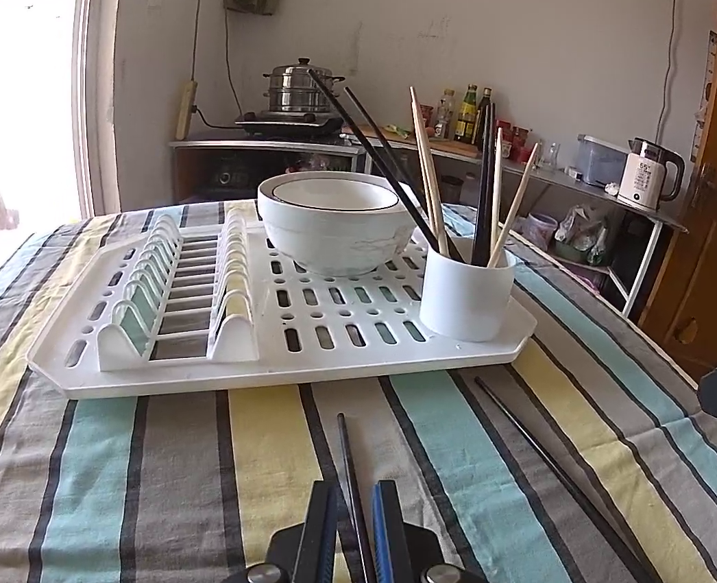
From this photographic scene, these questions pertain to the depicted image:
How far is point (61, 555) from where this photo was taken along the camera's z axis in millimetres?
130

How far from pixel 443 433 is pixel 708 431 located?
257 millimetres

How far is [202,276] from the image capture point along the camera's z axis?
0.372m

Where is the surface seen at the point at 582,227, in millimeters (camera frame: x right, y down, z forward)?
(878, -295, 1506)

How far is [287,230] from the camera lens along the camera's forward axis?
350 mm

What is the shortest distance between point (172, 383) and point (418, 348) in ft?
0.541

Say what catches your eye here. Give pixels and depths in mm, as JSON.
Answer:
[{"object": "white drying rack", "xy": [199, 363], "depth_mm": 254}, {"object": "white bowl", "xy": [335, 225], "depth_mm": 335}, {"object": "white cup", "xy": [467, 293], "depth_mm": 290}, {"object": "kettle", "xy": [647, 175], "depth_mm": 1106}]

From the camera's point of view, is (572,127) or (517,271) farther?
(572,127)

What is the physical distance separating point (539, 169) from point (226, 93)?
129.7cm

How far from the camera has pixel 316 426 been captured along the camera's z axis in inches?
8.99

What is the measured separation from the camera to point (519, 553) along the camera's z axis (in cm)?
16.2

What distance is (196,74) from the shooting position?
4.650ft

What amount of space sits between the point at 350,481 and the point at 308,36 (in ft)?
6.177

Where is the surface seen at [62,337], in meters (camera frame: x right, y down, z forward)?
(-0.222, 0.022, 0.259)

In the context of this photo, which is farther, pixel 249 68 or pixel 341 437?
pixel 249 68

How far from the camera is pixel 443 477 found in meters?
0.203

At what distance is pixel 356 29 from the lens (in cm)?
155.9

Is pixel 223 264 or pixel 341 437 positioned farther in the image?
pixel 223 264
